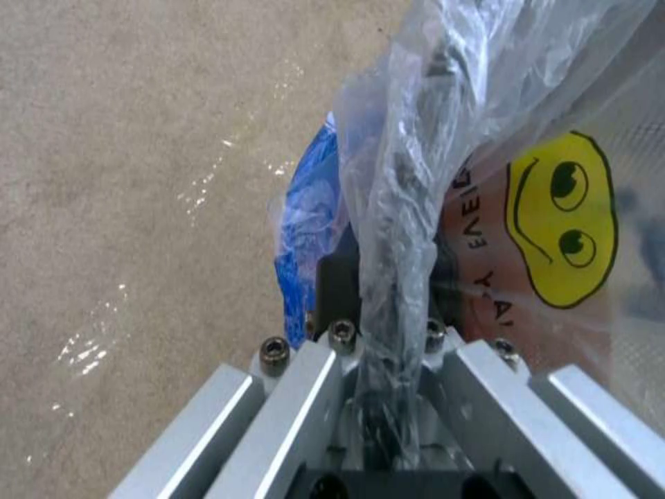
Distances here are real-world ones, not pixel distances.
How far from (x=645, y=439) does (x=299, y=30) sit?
0.600m

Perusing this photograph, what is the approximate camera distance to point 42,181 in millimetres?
364

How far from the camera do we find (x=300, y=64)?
54.5 cm

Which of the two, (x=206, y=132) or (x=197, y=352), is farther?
(x=206, y=132)

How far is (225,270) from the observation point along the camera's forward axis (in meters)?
0.400

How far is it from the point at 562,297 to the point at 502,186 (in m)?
0.060

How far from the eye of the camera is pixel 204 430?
0.068 meters

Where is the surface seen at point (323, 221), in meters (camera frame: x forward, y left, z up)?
(0.164, 0.004, 0.009)

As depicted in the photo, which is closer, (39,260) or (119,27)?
(39,260)

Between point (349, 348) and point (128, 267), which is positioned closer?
point (349, 348)

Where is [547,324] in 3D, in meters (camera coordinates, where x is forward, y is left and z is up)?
(0.204, -0.131, -0.035)

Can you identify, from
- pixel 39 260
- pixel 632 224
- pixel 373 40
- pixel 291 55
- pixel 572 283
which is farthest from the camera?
pixel 373 40

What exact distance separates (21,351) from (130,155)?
0.614ft

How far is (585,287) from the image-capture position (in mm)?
187

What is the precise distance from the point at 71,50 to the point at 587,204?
1.802 ft

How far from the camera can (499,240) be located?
0.209 meters

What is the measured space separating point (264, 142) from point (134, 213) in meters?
0.178

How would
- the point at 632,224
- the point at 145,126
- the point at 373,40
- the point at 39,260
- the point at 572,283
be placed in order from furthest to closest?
the point at 373,40
the point at 145,126
the point at 39,260
the point at 572,283
the point at 632,224

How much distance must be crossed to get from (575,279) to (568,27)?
4.87 inches

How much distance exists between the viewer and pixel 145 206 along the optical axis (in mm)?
392

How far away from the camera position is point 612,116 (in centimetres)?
15.2

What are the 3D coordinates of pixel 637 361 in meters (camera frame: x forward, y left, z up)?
(0.175, -0.160, -0.045)

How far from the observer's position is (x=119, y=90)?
16.83 inches
